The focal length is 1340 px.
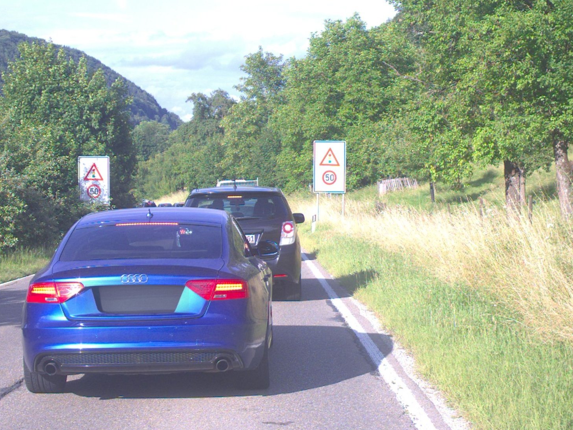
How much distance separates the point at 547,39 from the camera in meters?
24.6

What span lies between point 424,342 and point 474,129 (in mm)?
19080

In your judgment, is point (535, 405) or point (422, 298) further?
point (422, 298)

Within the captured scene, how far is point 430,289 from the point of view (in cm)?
1648

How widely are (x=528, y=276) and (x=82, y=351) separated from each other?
259 inches

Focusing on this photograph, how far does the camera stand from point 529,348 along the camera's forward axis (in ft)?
38.4

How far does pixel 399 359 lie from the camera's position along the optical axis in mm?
12197

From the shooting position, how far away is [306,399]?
9.83m

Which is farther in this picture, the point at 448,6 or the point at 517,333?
the point at 448,6

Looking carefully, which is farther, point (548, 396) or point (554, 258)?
point (554, 258)

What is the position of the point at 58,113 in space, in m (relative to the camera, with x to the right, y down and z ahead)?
(-10.10, -4.47, 59.44)

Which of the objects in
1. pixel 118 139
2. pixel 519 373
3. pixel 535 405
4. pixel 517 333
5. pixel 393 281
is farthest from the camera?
pixel 118 139

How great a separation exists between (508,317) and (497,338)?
7.85ft

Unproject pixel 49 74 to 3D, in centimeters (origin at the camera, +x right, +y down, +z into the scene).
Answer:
(-1052, -617, 5953)

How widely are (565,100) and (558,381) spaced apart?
52.8 feet

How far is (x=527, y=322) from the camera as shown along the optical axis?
13766 mm

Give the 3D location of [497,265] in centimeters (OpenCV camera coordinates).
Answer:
(276, 65, 1761)

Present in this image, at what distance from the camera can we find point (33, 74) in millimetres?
60470

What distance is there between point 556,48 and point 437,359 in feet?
48.3

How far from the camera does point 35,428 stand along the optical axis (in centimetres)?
878

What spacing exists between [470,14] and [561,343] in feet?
53.4

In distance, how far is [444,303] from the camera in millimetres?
15321

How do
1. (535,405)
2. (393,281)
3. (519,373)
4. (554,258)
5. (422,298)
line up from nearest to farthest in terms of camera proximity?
(535,405) < (519,373) < (554,258) < (422,298) < (393,281)
